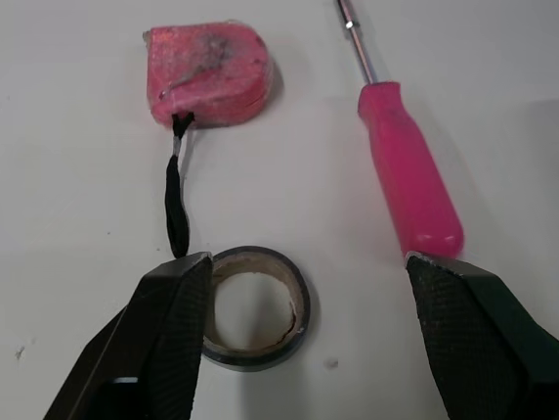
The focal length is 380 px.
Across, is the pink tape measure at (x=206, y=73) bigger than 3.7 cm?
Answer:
yes
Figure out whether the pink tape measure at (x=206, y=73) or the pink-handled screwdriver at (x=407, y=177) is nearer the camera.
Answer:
the pink-handled screwdriver
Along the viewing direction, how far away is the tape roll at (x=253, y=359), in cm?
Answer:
11.5 cm
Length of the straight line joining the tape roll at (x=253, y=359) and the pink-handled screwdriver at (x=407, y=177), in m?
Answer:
0.083 m
